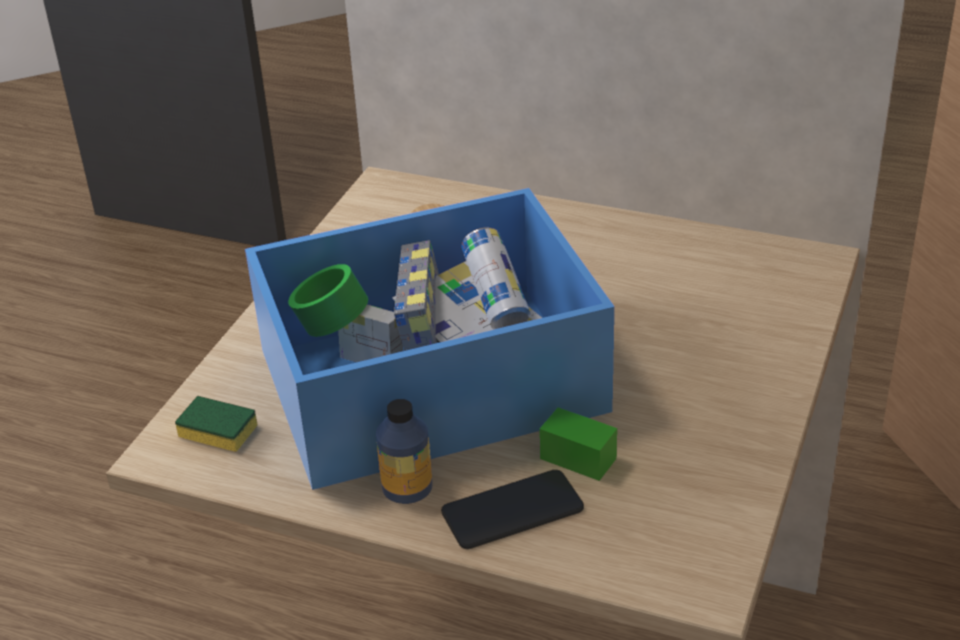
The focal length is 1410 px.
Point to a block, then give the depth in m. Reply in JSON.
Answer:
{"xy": [578, 443], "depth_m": 1.709}

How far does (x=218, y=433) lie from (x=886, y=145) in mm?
2556

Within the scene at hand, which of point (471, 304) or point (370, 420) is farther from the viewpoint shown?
point (471, 304)

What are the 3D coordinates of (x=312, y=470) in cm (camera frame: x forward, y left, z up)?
(171.7, 20.4, -18.3)

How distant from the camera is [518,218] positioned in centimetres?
196.7

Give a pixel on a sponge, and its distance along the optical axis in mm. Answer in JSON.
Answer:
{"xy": [216, 423], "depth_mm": 1801}

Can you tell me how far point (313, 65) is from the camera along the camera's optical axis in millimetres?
4339

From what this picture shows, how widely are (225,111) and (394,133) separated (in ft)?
3.735

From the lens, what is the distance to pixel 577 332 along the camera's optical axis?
5.680 feet

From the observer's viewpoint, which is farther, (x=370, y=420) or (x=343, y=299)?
(x=343, y=299)

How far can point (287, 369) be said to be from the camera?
5.541 feet

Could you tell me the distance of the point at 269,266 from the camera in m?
1.877

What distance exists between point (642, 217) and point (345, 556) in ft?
3.035

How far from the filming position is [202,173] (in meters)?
3.462

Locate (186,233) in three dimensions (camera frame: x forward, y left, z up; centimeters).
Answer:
(360.3, 75.0, 22.1)

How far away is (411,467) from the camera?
1.675 m

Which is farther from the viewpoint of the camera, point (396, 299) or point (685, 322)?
point (685, 322)

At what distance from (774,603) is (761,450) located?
0.872m

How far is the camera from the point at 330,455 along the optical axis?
1.712 m
